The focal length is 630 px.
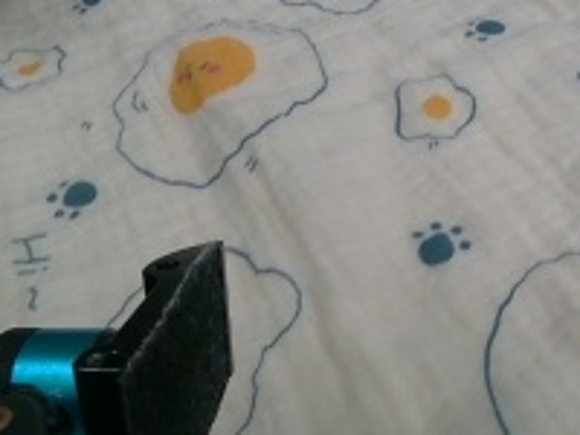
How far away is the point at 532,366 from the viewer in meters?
0.14

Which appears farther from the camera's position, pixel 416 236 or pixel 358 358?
pixel 416 236

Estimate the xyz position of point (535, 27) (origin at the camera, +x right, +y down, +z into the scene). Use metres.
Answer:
(0.088, -0.068, 0.223)

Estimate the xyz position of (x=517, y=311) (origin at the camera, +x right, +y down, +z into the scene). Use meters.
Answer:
(0.056, 0.023, 0.150)

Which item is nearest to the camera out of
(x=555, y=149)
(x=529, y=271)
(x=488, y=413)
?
(x=488, y=413)

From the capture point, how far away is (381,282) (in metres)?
0.16

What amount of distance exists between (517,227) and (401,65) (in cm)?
8.2

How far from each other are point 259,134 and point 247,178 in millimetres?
19

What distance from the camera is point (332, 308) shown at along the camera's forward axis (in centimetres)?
16.1

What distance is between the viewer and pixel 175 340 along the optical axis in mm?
86

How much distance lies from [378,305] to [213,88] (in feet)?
0.36

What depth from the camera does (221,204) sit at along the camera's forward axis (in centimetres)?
19.3

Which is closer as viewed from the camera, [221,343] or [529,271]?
[221,343]

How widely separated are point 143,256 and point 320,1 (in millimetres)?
133

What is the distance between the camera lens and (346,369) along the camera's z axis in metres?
0.15

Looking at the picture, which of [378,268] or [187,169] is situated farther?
[187,169]

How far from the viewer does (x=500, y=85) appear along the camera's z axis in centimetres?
20.6

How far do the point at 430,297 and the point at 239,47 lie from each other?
0.13 metres

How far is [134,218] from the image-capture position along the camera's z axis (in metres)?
0.20

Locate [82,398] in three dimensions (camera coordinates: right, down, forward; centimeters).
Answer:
(-2.3, 2.0, 7.1)

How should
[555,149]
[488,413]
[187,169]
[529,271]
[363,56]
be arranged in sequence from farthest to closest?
1. [363,56]
2. [187,169]
3. [555,149]
4. [529,271]
5. [488,413]

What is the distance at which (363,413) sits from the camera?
0.14 metres

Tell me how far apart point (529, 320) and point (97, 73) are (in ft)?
0.60
